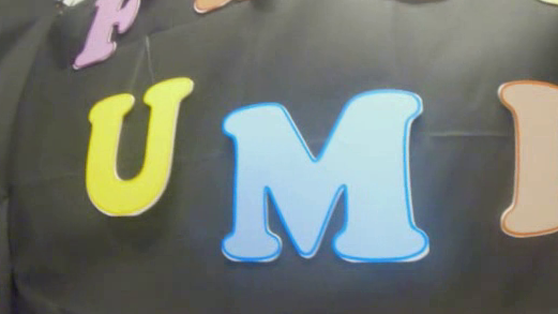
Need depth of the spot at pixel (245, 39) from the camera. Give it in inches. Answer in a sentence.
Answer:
The spot at pixel (245, 39) has a depth from the camera of 27.2 inches.
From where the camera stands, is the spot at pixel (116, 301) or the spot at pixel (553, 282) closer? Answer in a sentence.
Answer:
Between the spot at pixel (553, 282) and the spot at pixel (116, 301), the nearer to the camera turns out to be the spot at pixel (553, 282).
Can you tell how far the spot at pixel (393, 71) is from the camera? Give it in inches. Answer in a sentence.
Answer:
In this image, the depth of the spot at pixel (393, 71) is roughly 23.4 inches.
